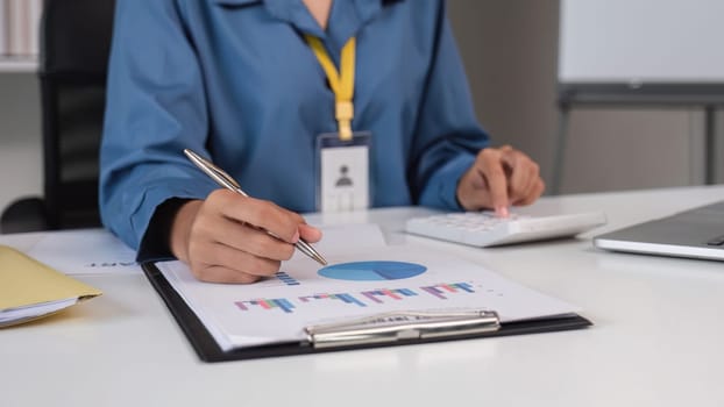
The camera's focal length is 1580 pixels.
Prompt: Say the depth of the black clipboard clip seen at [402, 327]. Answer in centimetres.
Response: 90.4 cm

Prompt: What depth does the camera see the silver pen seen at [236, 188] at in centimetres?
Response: 107.6 cm

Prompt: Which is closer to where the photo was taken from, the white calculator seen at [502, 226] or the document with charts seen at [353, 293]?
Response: the document with charts

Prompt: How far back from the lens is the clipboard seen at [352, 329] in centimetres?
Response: 89.5 cm

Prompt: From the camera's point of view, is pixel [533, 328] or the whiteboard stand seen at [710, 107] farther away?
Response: the whiteboard stand seen at [710, 107]

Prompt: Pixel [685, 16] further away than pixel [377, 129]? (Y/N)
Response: Y

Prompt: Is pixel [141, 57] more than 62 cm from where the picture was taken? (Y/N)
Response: Y

